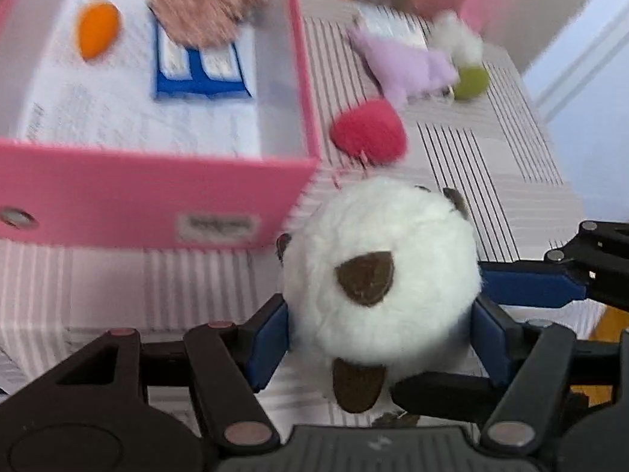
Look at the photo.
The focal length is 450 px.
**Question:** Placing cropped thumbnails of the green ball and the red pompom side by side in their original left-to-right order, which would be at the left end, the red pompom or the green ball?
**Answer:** the red pompom

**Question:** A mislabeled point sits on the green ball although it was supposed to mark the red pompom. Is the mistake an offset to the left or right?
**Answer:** right

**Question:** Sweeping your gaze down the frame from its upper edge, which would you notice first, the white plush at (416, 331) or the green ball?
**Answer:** the green ball

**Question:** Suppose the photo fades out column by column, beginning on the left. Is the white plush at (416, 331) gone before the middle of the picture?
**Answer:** no

